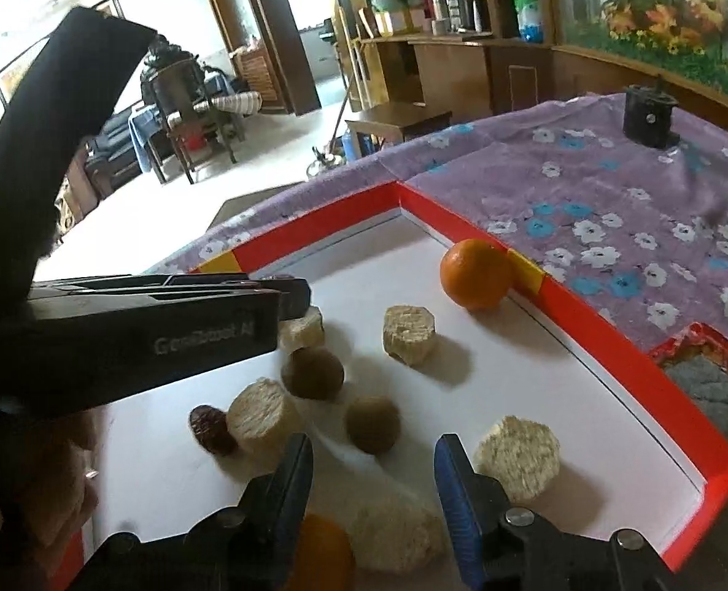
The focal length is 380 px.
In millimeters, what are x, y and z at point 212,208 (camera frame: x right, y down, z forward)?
(-961, -578, 2245)

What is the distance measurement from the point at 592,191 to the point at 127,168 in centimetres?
436.5

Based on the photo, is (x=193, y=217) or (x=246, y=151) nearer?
(x=193, y=217)

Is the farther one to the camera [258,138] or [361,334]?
[258,138]

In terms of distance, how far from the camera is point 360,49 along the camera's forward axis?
1752 millimetres

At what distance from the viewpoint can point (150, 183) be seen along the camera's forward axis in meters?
3.219

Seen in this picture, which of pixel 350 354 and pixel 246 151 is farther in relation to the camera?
pixel 246 151

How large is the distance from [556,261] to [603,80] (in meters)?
1.239

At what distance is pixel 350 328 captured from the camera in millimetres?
194

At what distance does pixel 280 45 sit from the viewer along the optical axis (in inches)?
116.39

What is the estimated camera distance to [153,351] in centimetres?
7.1

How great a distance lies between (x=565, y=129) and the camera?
1.146 feet

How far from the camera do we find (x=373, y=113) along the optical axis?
4.766 ft

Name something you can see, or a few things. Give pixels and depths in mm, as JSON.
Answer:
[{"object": "red-rimmed white tray", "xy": [601, 354], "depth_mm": 138}]

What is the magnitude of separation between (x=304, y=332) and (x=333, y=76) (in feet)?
14.243

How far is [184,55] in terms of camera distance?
2.100 metres

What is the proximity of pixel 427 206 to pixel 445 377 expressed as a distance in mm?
121

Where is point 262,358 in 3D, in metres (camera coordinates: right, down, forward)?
(-0.054, 0.033, 0.193)
